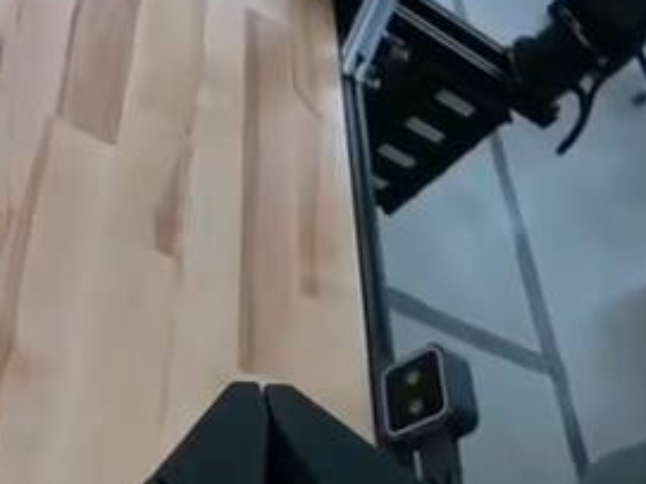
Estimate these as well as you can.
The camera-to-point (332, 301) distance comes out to 49 centimetres.
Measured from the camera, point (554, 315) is 247 centimetres away.
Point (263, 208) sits 50 centimetres from the camera.
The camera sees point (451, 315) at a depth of 212 centimetres.
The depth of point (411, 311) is 201 centimetres.
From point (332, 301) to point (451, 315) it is 167 centimetres.
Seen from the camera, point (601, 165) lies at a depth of 341 centimetres.
